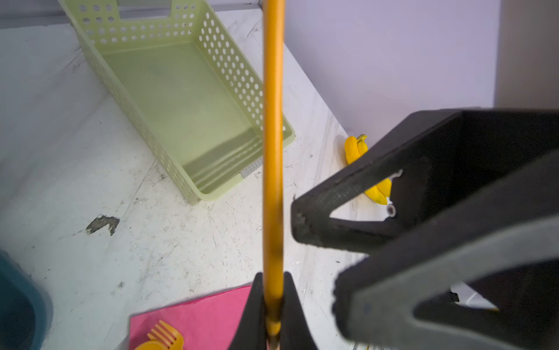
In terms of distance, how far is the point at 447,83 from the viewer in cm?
46.6

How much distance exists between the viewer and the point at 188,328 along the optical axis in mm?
257

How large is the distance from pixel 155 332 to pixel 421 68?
0.698 meters

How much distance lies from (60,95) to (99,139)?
2.85 inches

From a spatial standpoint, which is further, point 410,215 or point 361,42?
point 361,42

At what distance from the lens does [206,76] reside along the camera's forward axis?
0.398 meters

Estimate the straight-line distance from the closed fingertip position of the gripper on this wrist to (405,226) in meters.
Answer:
0.071

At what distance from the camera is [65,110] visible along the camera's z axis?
10.39 inches

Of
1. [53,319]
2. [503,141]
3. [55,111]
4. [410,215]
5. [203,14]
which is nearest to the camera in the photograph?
[503,141]

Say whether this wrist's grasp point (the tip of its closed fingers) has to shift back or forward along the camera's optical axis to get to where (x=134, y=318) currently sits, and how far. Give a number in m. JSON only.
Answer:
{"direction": "forward", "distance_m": 0.139}

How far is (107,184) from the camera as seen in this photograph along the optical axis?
0.862 ft

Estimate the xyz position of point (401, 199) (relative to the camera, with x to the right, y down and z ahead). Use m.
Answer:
(0.063, 0.013, 0.098)

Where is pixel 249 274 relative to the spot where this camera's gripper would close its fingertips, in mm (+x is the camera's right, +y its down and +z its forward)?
(-40, 105, 229)

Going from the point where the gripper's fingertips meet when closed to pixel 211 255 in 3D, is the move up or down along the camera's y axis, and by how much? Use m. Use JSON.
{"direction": "down", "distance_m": 0.068}

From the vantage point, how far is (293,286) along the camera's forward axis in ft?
0.270

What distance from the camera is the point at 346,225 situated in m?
0.081

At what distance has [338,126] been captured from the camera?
0.601 m

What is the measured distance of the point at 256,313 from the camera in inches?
2.70

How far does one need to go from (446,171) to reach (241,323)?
10.2 centimetres

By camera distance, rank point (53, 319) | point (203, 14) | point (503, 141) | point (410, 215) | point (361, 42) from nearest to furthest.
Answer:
point (503, 141) → point (410, 215) → point (53, 319) → point (203, 14) → point (361, 42)

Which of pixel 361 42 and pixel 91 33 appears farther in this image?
pixel 361 42

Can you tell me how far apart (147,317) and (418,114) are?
327 millimetres

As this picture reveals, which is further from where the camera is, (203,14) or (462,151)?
(203,14)

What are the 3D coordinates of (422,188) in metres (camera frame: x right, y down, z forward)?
(0.066, 0.007, 0.088)

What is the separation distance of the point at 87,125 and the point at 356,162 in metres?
0.354

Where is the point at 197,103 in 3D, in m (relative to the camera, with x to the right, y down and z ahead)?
(-0.144, -0.119, 0.367)
